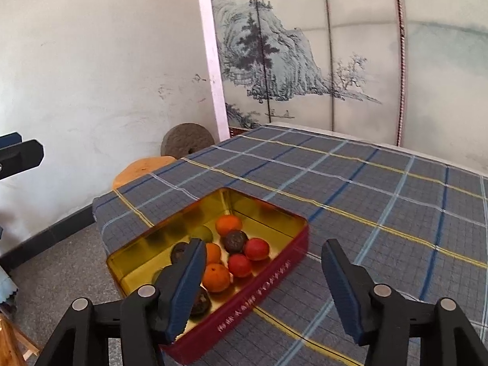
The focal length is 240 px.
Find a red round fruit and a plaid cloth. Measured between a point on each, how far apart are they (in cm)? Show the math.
Red round fruit: pixel (257, 248), depth ~ 30.8 cm
Plaid cloth: pixel (431, 229), depth ~ 32.0 cm
Gap in the image plane ~ 28.3 cm
Depth gap = 32.0 - 30.8 = 1.2 cm
Distance = sqrt(gap in the image plane**2 + depth gap**2) = sqrt(28.3**2 + 1.2**2) = 28.3 cm
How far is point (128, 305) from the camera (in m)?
0.061
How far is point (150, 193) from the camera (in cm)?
51.1
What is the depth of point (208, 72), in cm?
183.5
